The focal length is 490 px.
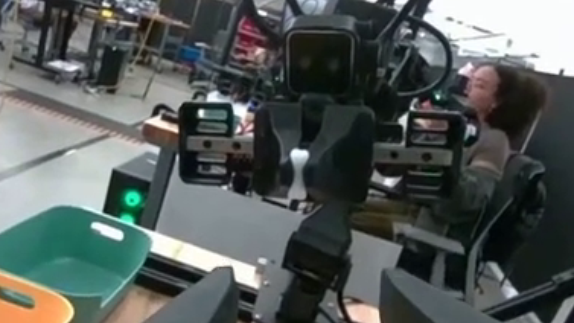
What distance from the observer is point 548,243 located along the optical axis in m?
3.347

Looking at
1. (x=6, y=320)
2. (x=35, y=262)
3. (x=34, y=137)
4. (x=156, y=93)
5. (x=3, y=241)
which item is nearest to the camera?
(x=6, y=320)

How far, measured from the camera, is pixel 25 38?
5.487 meters

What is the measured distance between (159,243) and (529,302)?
21.69 inches

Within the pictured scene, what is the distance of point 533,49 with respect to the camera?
15.135ft

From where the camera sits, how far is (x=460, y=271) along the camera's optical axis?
1.908m

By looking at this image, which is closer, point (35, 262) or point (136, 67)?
point (35, 262)

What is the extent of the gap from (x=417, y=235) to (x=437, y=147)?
1.612 meters

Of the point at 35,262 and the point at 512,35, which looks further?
the point at 512,35

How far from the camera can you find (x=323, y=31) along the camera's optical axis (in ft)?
1.080

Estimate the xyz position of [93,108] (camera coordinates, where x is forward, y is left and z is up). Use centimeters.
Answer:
(479.6, 188.7, 50.6)

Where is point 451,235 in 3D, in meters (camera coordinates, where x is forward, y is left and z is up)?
(1.915, -0.637, -0.289)

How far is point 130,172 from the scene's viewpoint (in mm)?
2124

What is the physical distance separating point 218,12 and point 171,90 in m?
0.985

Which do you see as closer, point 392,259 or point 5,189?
point 392,259

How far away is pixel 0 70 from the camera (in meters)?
4.999

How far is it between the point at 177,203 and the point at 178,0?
166.41 inches

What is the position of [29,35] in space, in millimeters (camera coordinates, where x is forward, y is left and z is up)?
(5479, 2853, 1385)

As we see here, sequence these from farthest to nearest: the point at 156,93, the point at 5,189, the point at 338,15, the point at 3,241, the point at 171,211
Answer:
the point at 156,93
the point at 5,189
the point at 171,211
the point at 3,241
the point at 338,15

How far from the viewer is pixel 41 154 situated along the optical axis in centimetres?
331.8

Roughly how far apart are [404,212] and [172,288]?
1.363 meters

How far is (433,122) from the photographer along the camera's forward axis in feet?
1.059

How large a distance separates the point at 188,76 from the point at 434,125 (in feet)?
17.963
